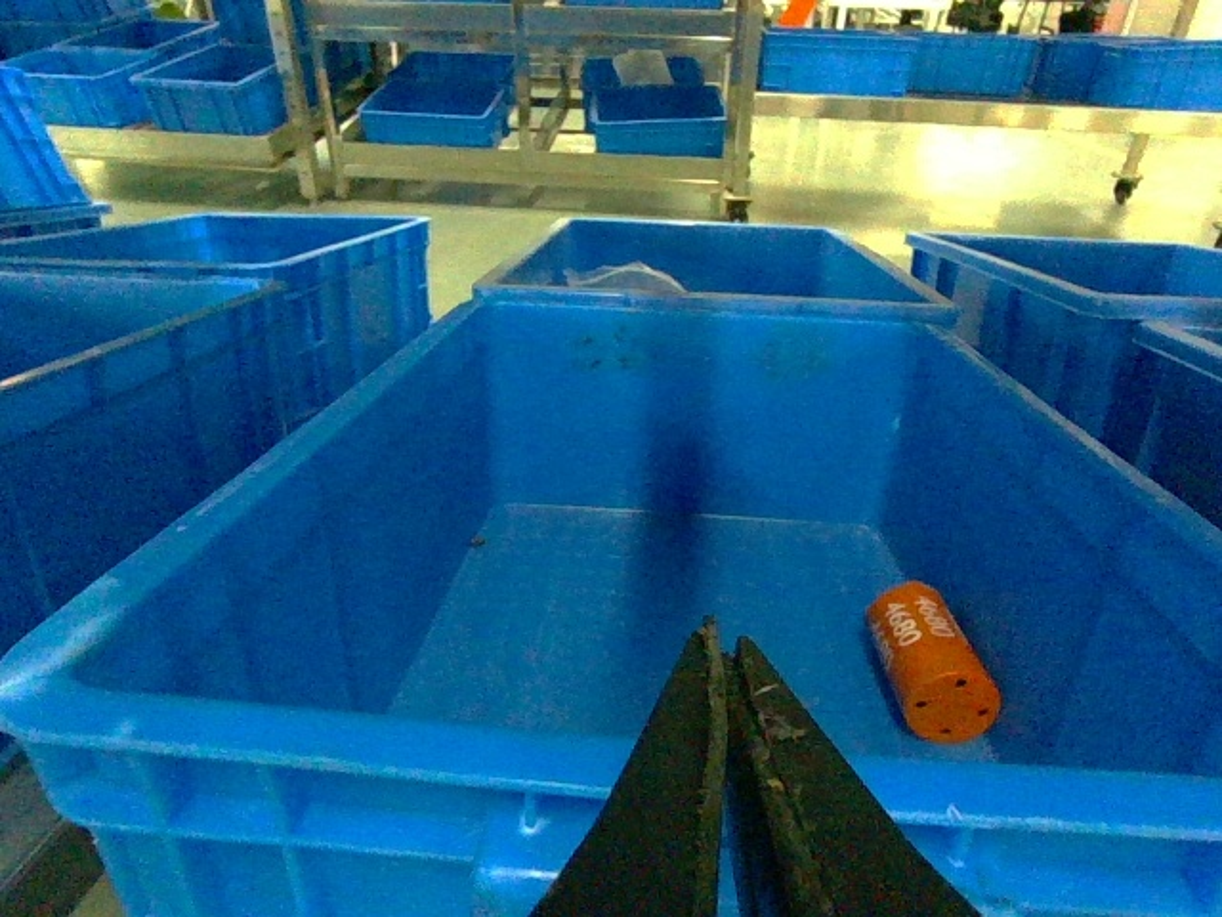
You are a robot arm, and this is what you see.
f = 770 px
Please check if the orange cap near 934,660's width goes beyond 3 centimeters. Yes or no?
Yes
